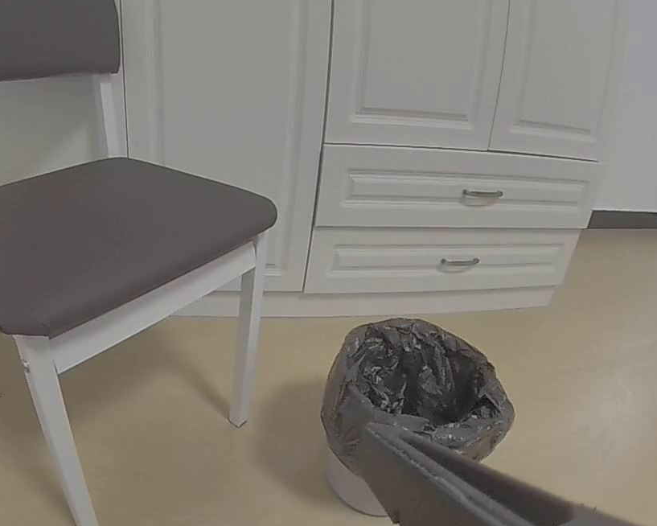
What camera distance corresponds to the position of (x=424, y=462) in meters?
0.078

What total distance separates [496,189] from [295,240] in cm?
49.4

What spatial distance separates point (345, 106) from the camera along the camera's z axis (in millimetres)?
830

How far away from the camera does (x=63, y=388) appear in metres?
0.703

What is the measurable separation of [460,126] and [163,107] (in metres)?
0.633

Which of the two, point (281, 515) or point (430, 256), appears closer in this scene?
point (281, 515)

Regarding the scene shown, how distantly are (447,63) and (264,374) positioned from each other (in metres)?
0.750

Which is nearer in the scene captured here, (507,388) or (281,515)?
(281,515)

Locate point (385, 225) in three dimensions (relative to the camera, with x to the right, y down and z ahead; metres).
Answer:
(0.131, -0.083, 0.985)

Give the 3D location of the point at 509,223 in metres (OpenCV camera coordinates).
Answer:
(0.458, -0.089, 1.076)

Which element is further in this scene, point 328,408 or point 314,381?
point 314,381

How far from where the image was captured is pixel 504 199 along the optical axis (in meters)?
1.037

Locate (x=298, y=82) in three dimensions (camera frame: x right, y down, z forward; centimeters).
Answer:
(-4.3, -34.7, 77.9)

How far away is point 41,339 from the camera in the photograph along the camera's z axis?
301 millimetres

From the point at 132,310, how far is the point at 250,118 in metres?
0.523

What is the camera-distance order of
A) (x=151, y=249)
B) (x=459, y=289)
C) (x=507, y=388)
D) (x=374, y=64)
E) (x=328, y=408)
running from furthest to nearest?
1. (x=459, y=289)
2. (x=507, y=388)
3. (x=374, y=64)
4. (x=328, y=408)
5. (x=151, y=249)

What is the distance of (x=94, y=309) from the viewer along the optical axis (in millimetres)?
320

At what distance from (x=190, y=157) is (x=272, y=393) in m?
0.507

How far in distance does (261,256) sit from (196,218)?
133mm

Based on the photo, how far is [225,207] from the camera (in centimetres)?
52.0

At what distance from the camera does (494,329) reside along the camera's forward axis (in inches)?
45.92

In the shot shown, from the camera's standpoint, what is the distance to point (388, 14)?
76.3cm

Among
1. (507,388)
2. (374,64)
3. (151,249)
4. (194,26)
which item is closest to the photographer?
(151,249)
